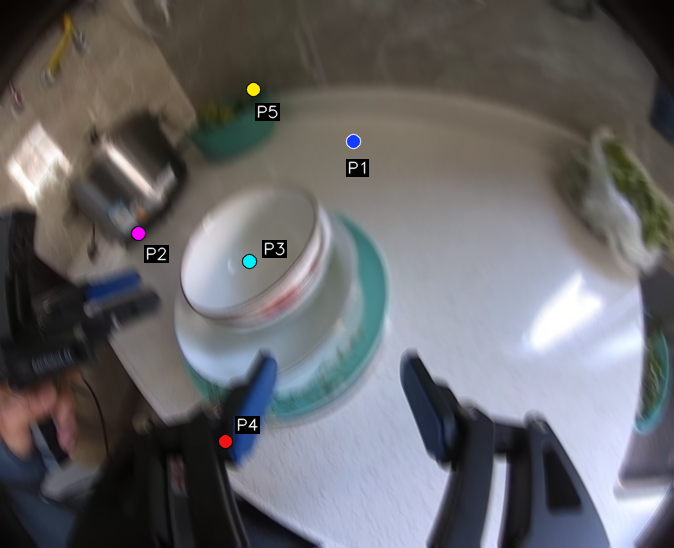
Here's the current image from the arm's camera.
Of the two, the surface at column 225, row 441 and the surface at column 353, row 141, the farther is the surface at column 353, row 141.
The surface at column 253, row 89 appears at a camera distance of 41.6 cm.
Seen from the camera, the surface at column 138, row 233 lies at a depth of 36.5 cm.
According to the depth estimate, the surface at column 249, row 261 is 18.6 cm from the camera.
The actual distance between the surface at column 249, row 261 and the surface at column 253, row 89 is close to 49.8 cm.
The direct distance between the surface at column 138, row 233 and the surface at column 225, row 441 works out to 47.9 cm.
